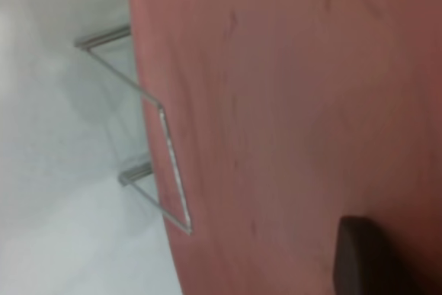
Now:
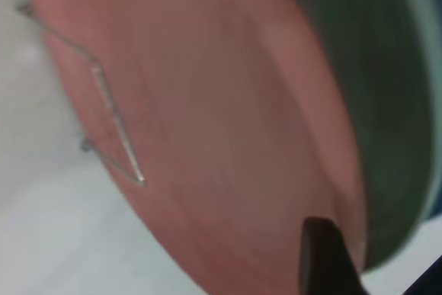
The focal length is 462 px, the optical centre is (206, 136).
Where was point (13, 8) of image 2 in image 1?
[72, 43]
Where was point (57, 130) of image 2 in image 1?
[97, 161]
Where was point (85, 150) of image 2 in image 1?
[123, 184]
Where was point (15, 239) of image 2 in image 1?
[40, 266]
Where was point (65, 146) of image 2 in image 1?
[102, 178]
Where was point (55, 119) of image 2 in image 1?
[96, 150]
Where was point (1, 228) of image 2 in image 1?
[28, 253]
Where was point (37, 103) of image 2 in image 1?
[82, 133]
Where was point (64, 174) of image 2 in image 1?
[97, 205]
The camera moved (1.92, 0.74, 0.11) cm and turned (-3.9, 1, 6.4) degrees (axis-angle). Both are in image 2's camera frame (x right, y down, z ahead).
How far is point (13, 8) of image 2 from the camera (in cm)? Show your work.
In image 1: (72, 43)
Lens distortion: small
With the camera's turn undone = (72, 43) rotated by (3.9, -1, -6.4) degrees = (50, 26)
Disparity in x = 50 - 13 = 37 px
Pixels from centre = 50 - 206 = -156 px
Depth = (focal length * move right - pixels from centre * move ahead) / disparity = (462 * 1.92 - (-156) * 0.11) / 37 = (887.04 - (-17.16)) / 37 = 904.2 / 37 = 24.4 cm
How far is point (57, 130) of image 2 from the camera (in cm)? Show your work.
In image 1: (97, 161)
Lens distortion: small
With the camera's turn undone = (97, 161) rotated by (3.9, -1, -6.4) degrees = (90, 142)
Disparity in x = 90 - 57 = 33 px
Pixels from centre = 90 - 206 = -116 px
Depth = (focal length * move right - pixels from centre * move ahead) / disparity = (462 * 1.92 - (-116) * 0.11) / 33 = (887.04 - (-12.76)) / 33 = 899.8 / 33 = 27.3 cm
